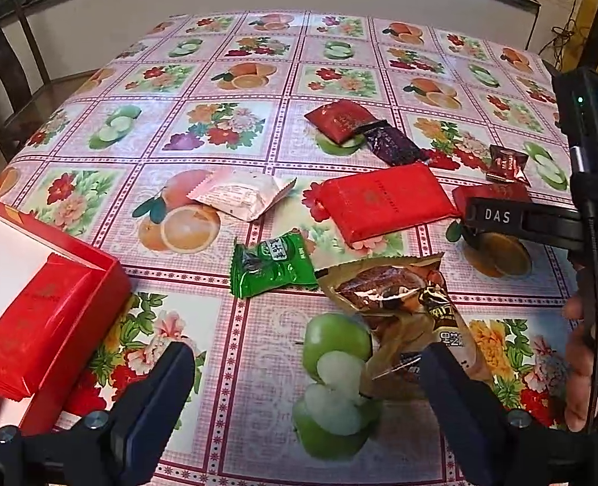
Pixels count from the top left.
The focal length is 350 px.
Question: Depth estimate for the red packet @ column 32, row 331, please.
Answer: 152 mm

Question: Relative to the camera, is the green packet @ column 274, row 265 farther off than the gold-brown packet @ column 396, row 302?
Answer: yep

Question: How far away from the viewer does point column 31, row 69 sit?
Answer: 1035 mm

